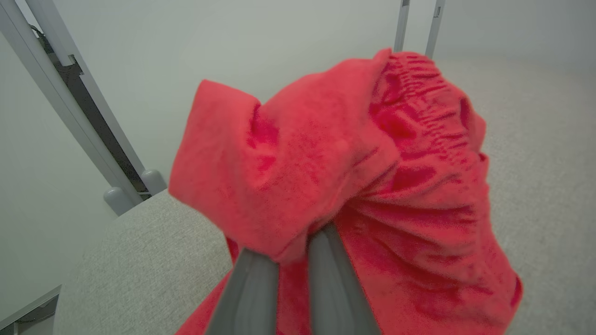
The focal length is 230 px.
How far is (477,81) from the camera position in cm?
44.5

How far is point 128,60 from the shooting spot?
0.412 m

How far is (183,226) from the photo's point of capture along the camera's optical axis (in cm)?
23.5

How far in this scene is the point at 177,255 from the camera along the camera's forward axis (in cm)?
20.8

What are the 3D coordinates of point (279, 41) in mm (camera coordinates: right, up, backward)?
(-44, 331, -597)

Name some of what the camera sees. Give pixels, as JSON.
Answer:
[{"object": "red garment", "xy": [349, 163]}]

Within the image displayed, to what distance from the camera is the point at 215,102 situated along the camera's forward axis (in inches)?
3.36

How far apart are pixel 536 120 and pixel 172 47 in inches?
24.88

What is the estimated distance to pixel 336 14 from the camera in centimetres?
68.0

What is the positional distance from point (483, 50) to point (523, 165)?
75.1 cm

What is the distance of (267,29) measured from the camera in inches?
22.11

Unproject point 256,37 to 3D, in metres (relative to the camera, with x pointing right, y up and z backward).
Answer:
(-0.097, 0.315, -0.553)

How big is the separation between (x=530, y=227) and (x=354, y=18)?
77.0 cm

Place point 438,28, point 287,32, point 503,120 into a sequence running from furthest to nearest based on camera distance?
point 438,28, point 287,32, point 503,120

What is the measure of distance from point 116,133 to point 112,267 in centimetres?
34.6

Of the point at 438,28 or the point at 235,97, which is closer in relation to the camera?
the point at 235,97

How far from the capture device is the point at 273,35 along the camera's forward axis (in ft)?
1.901

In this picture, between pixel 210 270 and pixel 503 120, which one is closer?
pixel 210 270
